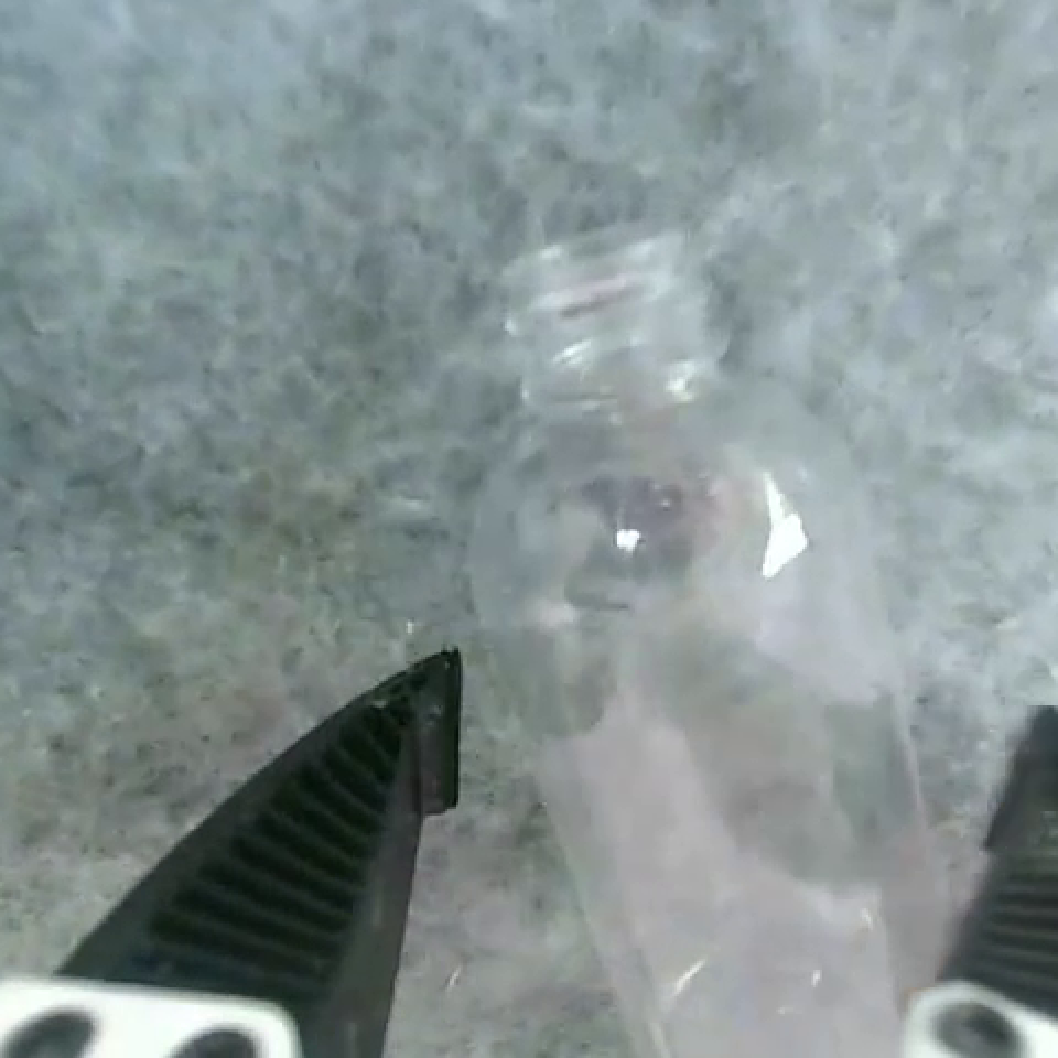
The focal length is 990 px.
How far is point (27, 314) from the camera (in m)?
0.113
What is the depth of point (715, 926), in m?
0.141
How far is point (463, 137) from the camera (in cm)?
11.5
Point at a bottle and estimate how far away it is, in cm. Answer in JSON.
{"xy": [675, 583], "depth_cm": 12.3}
